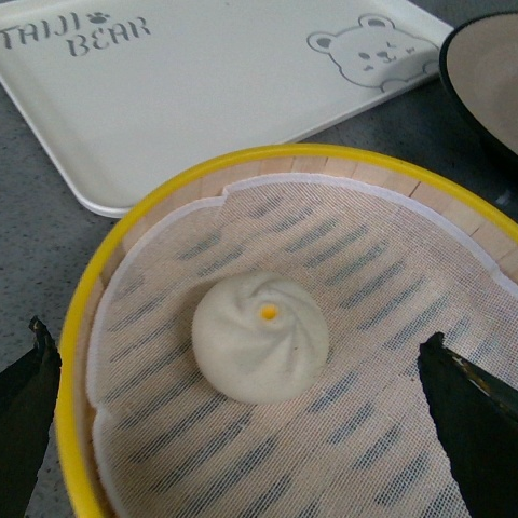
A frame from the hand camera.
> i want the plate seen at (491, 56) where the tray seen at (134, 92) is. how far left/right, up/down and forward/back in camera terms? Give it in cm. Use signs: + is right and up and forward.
[-27.6, -2.6, 0.6]
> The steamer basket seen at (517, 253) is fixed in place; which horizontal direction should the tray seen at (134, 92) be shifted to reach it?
right
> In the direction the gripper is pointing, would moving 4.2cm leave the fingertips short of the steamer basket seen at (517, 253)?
Yes
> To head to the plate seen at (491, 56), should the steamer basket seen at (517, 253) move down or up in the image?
up
